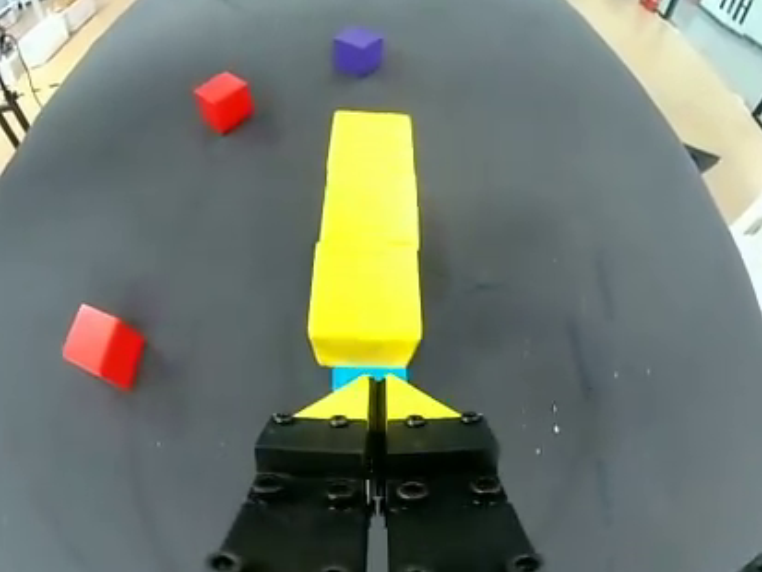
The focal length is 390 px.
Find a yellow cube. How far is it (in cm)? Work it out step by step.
Position in the image: (366, 286)
Edge pixels: (310, 304), (419, 304)
Apparent size = 419 - 310 = 109 px
Actual size ≈ 2.8 cm
Distance from the camera = focal length × actual size / apparent size = 390 × 2.8 / 109 = 10.0 cm
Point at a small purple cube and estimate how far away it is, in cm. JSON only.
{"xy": [357, 47], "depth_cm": 28.9}
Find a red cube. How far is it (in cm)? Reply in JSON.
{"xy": [226, 98], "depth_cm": 24.3}
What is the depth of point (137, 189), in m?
0.228
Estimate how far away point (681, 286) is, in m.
0.213
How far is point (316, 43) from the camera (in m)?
0.337
